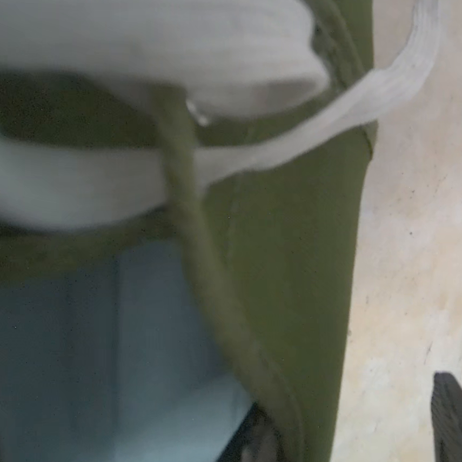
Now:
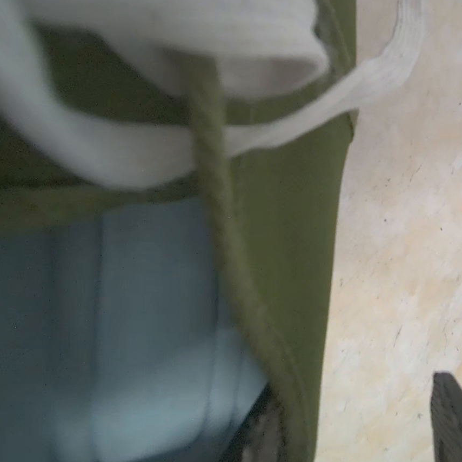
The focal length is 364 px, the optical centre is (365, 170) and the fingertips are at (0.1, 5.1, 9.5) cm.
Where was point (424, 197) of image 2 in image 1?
[451, 207]
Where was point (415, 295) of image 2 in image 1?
[445, 309]
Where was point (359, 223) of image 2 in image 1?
[383, 238]
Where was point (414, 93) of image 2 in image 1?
[437, 99]
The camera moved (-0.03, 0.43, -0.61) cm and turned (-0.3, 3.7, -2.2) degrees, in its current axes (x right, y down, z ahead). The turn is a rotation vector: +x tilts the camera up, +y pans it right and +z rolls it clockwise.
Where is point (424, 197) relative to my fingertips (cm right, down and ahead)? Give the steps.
In image 1: (451, 207)
Lens distortion: small
Corrected for the turn = (451, 207) rotated by (0.3, -3.7, 2.2) degrees = (425, 207)
Shift in y = 207 − 197 = 10 px
Pixels from centre = 207 − 170 = 37 px
Depth = (focal length × move down − pixels from centre × move ahead) ÷ shift = (364 × 0.43 − 37 × (-0.61)) ÷ 10 = (156.52 − (-22.57)) ÷ 10 = 179.09 ÷ 10 = 17.9 cm
Right of the camera = (x − centre x) × depth ÷ focal length = (424 − 365) × 17.9 ÷ 364 = 2.9 cm
Down from the camera = (y − centre y) × depth ÷ focal length = (197 − 170) × 17.9 ÷ 364 = 1.3 cm
From the fingertips = (right, down, depth) − fingertips = (2.9, 1.3, 17.9) − (0.1, 5.1, 9.5) = (2.8, -3.8, 8.4) cm
Between the fingers? no
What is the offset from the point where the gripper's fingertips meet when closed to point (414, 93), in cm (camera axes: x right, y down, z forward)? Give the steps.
In image 1: (437, 99)
Lens distortion: small
Corrected for the turn = (437, 99) rotated by (0.3, -3.7, 2.2) degrees = (416, 100)
Shift in y = 100 − 93 = 7 px, too small to triangulate
Depth by eye ≈ 16.7 cm
Right of the camera ≈ 2.3 cm
Down from the camera ≈ -3.3 cm
From the fingertips = (right, down, depth) − fingertips = (2.3, -3.3, 16.7) − (0.1, 5.1, 9.5) = (2.2, -8.4, 7.2) cm
Between the fingers? no
